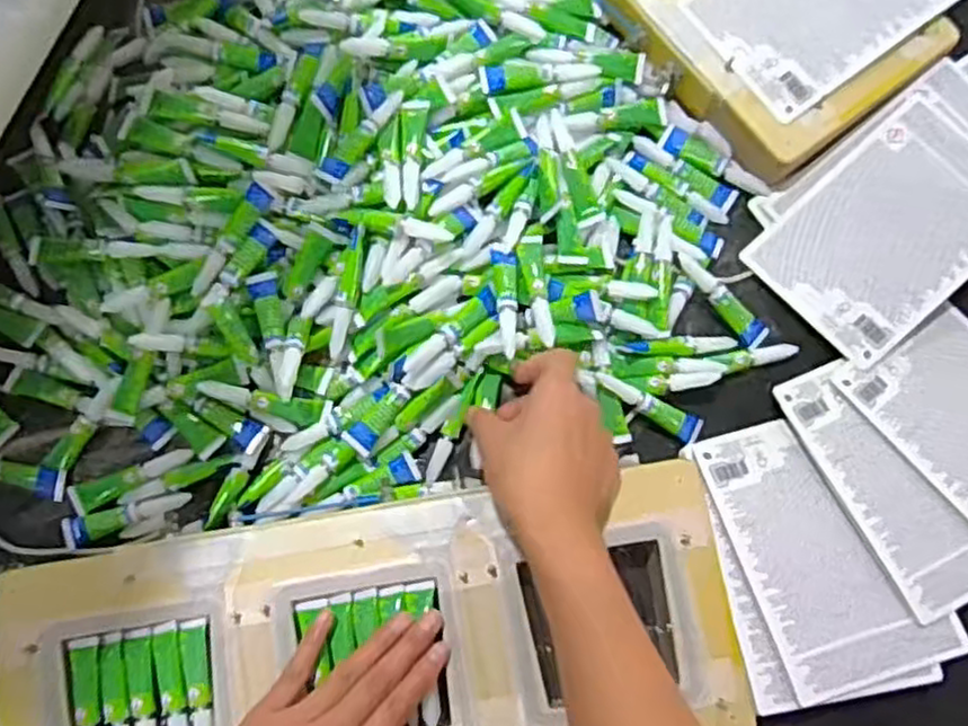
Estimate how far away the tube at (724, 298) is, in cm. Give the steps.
Endpoints: (674, 253), (763, 344)
Real size ≈ 8.6 cm
Size in pixels = √((763 − 674)² + (344 − 253)²) = 127 px
Focal length ≈ 800 px
Depth = focal length × real size / size in pixels = 800 × 8.6 / 127 = 54.2 cm
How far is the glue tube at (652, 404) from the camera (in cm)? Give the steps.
Endpoints: (592, 375), (700, 432)
Real size ≈ 8.0 cm
Size in pixels = √((700 − 592)² + (432 − 375)²) = 122 px
Depth = focal length × real size / size in pixels = 800 × 8.0 / 122 = 52.5 cm
